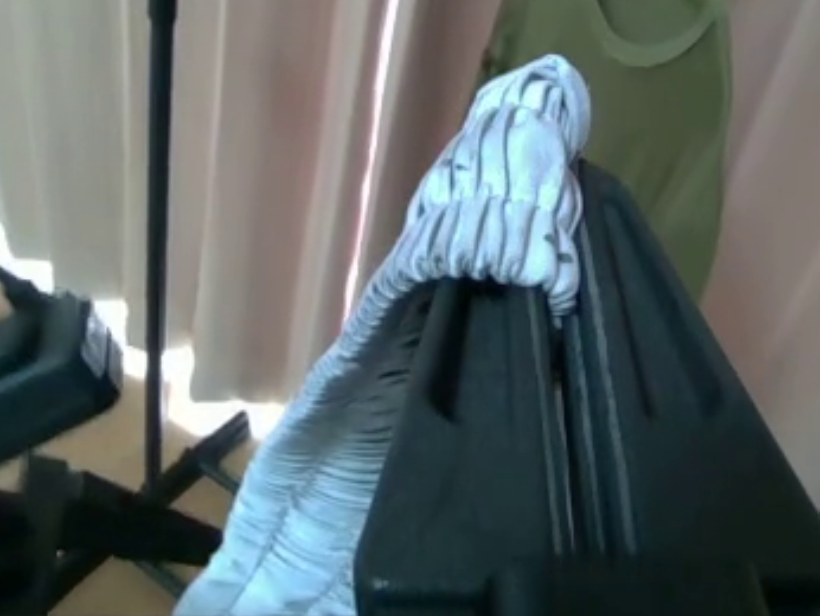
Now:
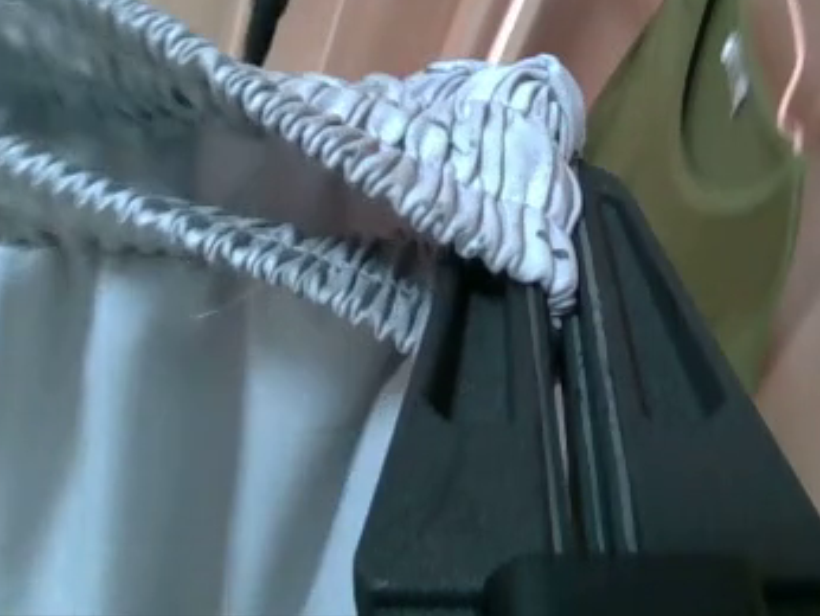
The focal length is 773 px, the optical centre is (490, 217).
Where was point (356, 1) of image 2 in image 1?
out of view
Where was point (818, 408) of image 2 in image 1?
[763, 230]
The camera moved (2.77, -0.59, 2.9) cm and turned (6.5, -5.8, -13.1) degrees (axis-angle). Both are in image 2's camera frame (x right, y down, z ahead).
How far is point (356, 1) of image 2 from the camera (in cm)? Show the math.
Match in image 1: out of view, so can't triangulate
Estimated depth ≈ 73.9 cm
